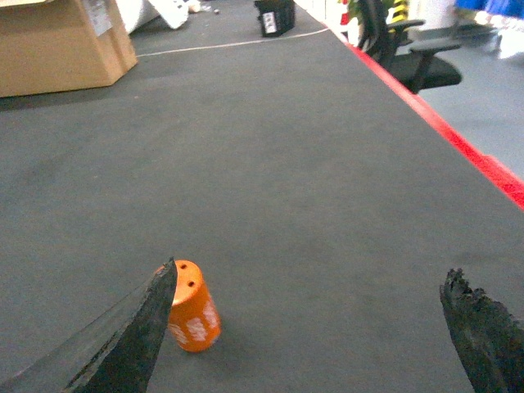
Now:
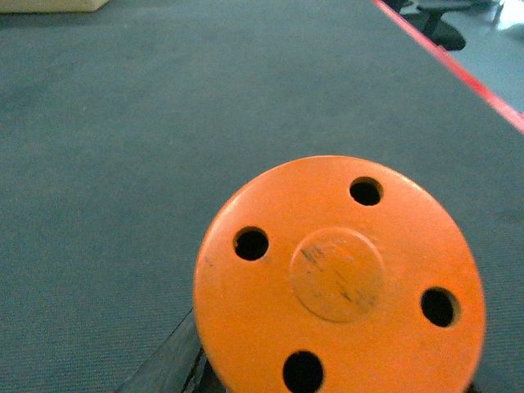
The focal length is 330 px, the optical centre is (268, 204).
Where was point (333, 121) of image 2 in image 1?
[310, 175]
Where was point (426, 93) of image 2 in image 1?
[399, 142]
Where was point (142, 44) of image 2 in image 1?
[148, 113]
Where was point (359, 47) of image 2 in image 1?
[341, 101]
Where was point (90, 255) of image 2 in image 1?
[90, 312]
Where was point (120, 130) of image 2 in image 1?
[124, 195]
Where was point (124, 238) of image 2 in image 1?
[119, 295]
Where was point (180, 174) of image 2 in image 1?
[171, 234]
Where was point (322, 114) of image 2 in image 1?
[301, 169]
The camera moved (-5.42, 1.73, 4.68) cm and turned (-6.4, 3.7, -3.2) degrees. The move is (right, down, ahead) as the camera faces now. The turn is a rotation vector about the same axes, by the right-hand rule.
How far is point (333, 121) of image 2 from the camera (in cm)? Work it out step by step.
Match in image 1: (310, 175)
Lens distortion: small
Corrected for the turn = (310, 175) rotated by (6.4, -3.7, 3.2) degrees = (292, 139)
Shift in x = 292 - 333 = -41 px
Pixels from centre = 292 - 268 = 24 px
Depth = (focal length · move right - pixels from centre · move ahead) / shift = (330 · (-5.42) - 24 · 4.68) / (-41) = (-1788.6 - 112.32) / (-41) = -1900.92 / (-41) = 46.4 cm
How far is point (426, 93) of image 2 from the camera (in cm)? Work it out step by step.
Match in image 1: (399, 142)
Lens distortion: small
Corrected for the turn = (399, 142) rotated by (6.4, -3.7, 3.2) degrees = (382, 112)
Shift in x = 382 - 426 = -44 px
Pixels from centre = 382 - 268 = 114 px
Depth = (focal length · move right - pixels from centre · move ahead) / shift = (330 · (-5.42) - 114 · 4.68) / (-44) = (-1788.6 - 533.52) / (-44) = -2322.12 / (-44) = 52.8 cm
